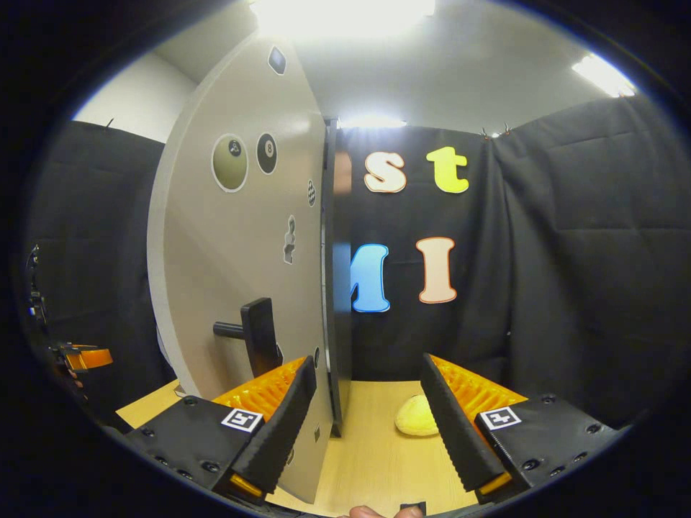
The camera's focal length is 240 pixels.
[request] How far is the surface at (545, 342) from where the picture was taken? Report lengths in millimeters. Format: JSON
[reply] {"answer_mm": 491}
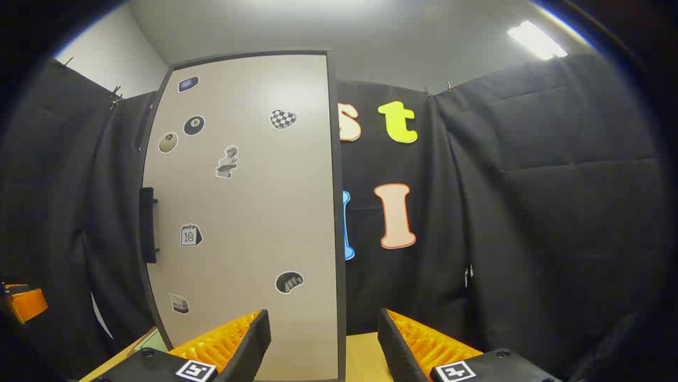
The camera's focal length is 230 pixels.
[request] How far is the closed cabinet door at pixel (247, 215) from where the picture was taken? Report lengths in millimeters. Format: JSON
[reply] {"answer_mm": 350}
